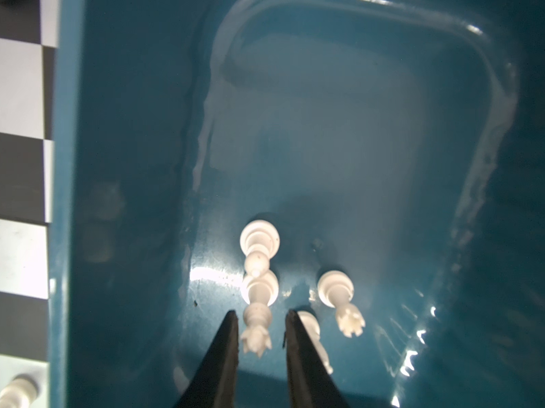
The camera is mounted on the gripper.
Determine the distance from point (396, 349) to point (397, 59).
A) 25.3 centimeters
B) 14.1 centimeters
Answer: B
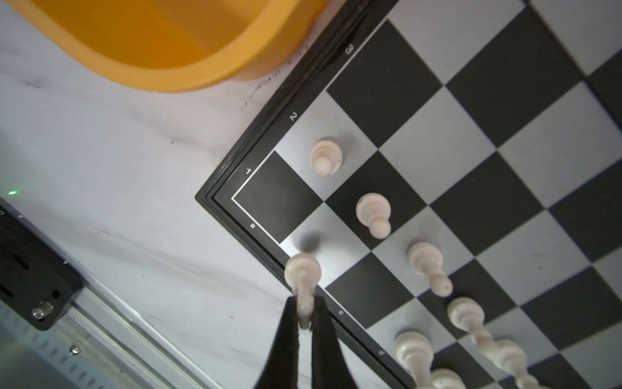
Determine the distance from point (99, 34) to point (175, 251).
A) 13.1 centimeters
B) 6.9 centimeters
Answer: A
